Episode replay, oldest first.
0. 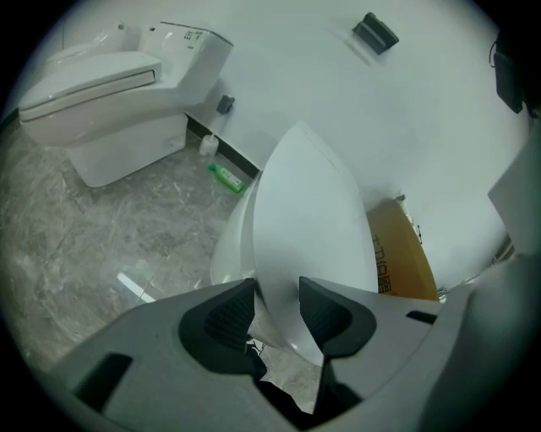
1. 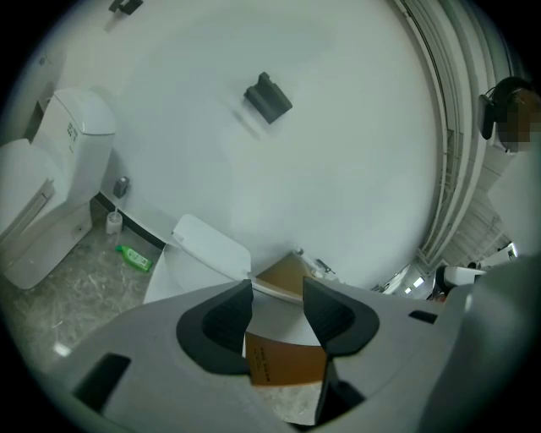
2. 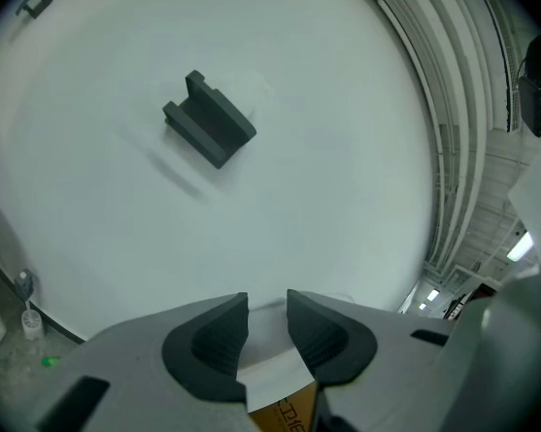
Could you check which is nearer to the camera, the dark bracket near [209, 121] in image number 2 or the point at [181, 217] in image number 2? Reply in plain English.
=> It looks like the dark bracket near [209, 121] in image number 2 is nearer.
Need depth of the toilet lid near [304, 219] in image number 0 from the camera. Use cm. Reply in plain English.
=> Roughly 14.4 centimetres.
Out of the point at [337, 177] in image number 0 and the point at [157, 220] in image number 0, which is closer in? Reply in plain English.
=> The point at [337, 177] in image number 0 is nearer the lens.
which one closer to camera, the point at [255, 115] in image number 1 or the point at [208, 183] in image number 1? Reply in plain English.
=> The point at [255, 115] in image number 1 is nearer.
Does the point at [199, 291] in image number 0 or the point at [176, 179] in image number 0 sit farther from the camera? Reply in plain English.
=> That would be the point at [176, 179] in image number 0.
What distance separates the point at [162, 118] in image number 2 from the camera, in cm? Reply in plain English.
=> Looks like 24.1 centimetres.
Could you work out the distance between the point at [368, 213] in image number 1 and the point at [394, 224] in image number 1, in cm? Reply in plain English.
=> 60.9 centimetres
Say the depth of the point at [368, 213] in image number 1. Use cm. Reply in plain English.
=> 90.7 centimetres or so.
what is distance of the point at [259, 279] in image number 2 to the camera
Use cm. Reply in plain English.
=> 46.1 centimetres, roughly.
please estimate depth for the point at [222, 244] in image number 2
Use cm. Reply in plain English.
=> Depth: 37.6 centimetres.
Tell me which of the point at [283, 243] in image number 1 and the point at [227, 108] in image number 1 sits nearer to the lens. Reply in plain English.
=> That would be the point at [227, 108] in image number 1.
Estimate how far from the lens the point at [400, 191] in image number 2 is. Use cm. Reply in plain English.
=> About 73.8 centimetres from the camera.
